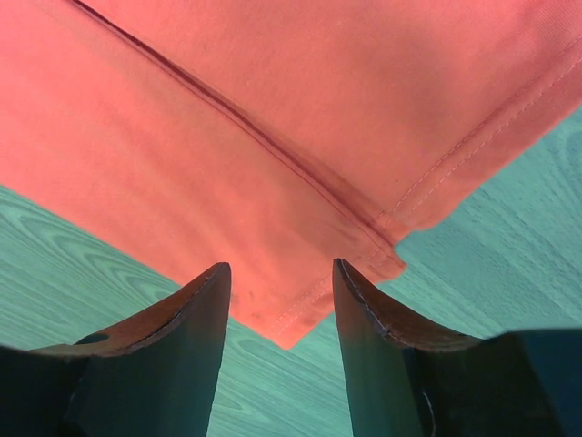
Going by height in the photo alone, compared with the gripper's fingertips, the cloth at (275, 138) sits higher.
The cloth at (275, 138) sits 58 millimetres from the gripper's fingertips.
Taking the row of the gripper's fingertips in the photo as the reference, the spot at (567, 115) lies above it.
